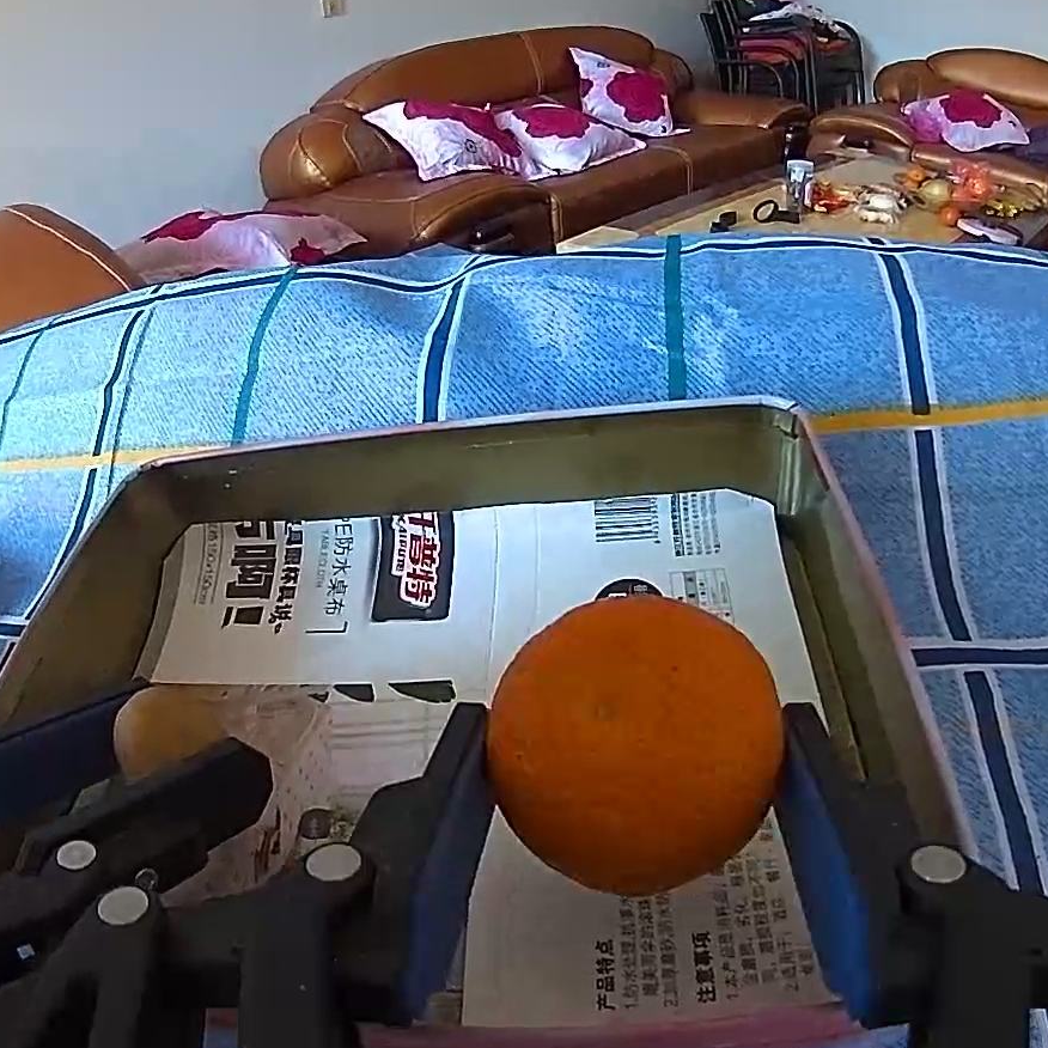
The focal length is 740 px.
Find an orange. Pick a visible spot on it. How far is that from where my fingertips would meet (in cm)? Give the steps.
Where the fingertips would meet: pixel (633, 733), depth ≈ 12.9 cm
Orange: pixel (635, 741), depth ≈ 9.6 cm
Ahead = object depth - fingertip depth = 9.6 - 12.9 = -3.3 cm
Right of the fingertips ≈ 0.0 cm
Down from the fingertips ≈ -0.8 cm
Total distance = sqrt(ahead^2 + right^2 + down^2) = sqrt((-3.3)^2 + 0.0^2 + (-0.8)^2) = 3.4 cm
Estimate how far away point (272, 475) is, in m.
0.20
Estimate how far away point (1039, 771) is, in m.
0.15
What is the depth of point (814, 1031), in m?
0.08
